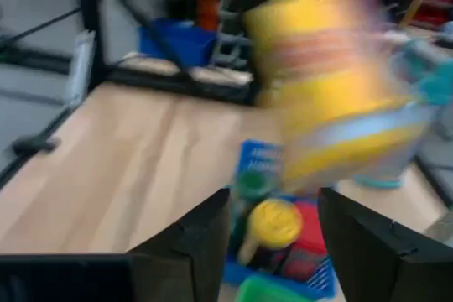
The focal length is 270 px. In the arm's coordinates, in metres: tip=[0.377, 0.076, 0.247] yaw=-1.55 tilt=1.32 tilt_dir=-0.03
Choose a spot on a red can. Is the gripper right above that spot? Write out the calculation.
Red can: pixel (308, 252)
Going straight down, the gripper lands: below the picture
Gap right in the picture ≈ 0.081 m
Gap up in the picture ≈ 0.095 m
Picture right, in the arm's axes = (cos(yaw), sin(yaw)) = (cos(-1.55), sin(-1.55)) = (0.021, -1.000)
Picture up, in the arm's axes = (-sin(yaw), cos(yaw)) = (1.000, 0.021)
Move = gap right × picture right + gap up × picture up = 0.081 × (0.021, -1.000) + 0.095 × (1.000, 0.021) = (0.097, -0.079) m
Goal = tip + move = (0.377, 0.076) + (0.097, -0.079) = (0.474, -0.003) m
Distance to move = √(0.097² + (-0.079)²) = 0.125 m
Lined up (within 0.02 m)? 0.125 ≥ 0.02, so no
